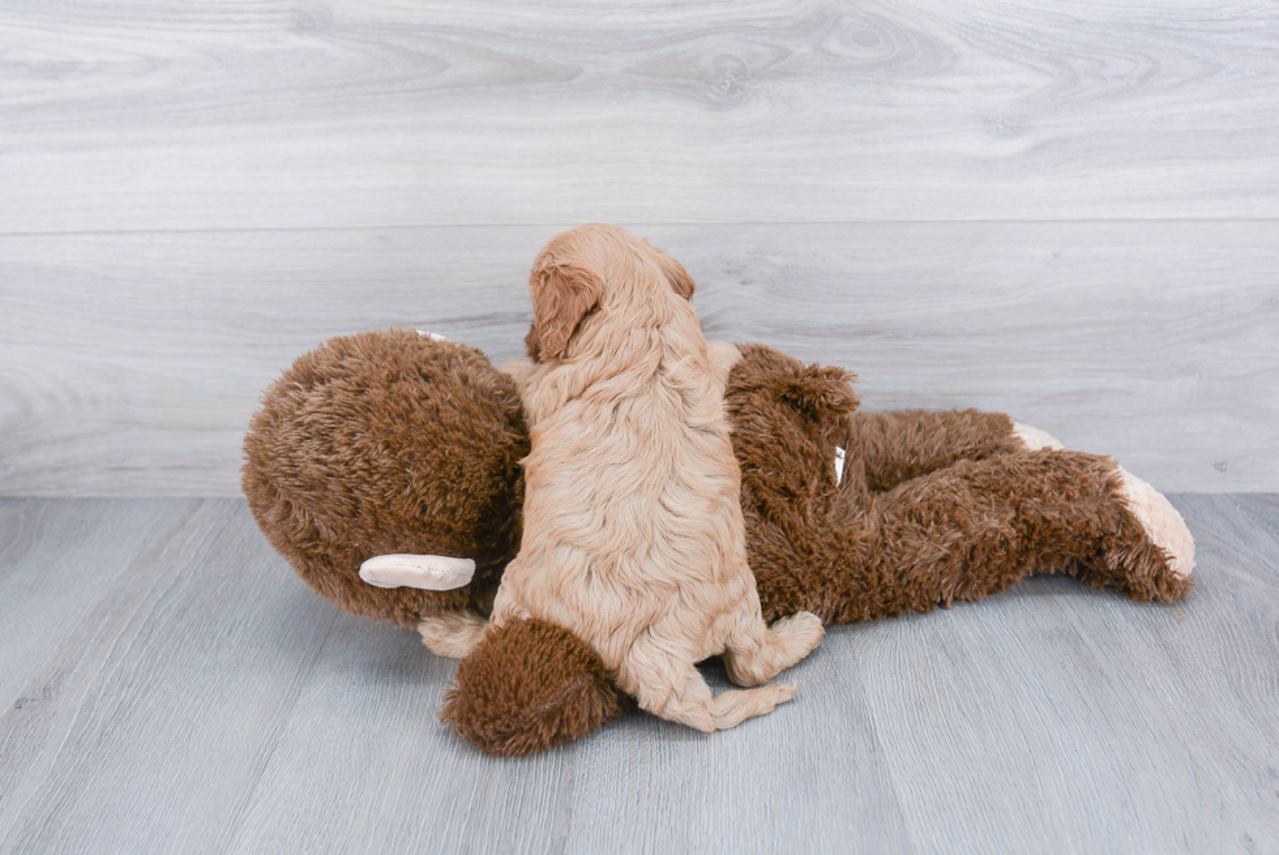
width of the fluffy puppy near <641, 487> (metres): 0.120
width of the brown stuffed animal near <798, 500> (metres): 0.237
distance camera to the fluffy puppy near <641, 487> (metres): 0.665
the brown stuffed animal near <798, 500> span (metres): 0.571
